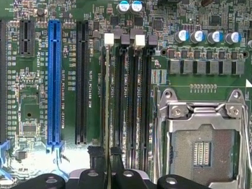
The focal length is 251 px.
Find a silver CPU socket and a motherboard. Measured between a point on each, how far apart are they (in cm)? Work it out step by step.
Silver CPU socket: at (204, 147), depth ≈ 19.6 cm
Motherboard: at (34, 115), depth ≈ 19.0 cm
Gap across the image ≈ 13.5 cm
Depth gap = 19.6 - 19.0 = 0.6 cm
Distance = √(gap across the image² + depth gap²) = √(13.5² + 0.6²) = 13.5 cm
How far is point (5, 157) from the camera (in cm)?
18.9
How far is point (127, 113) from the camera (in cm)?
19.3
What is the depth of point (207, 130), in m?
0.195
